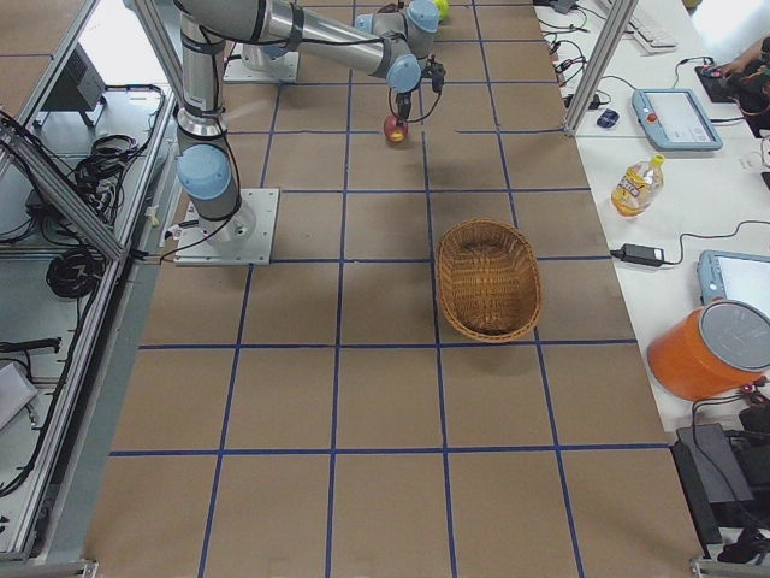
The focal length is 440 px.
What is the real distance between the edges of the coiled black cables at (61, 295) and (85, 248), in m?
0.220
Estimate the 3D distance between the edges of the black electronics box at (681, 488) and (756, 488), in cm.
13.8
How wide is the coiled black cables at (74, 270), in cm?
24.5
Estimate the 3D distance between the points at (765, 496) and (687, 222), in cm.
76.2
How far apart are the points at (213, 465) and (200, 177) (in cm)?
63.3
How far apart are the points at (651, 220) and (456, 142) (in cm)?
63.1
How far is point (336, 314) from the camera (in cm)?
110.2
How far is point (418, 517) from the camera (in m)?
0.881
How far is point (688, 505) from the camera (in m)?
0.887
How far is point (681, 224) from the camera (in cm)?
132.6
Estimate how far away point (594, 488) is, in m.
0.904
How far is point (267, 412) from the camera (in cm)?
98.6
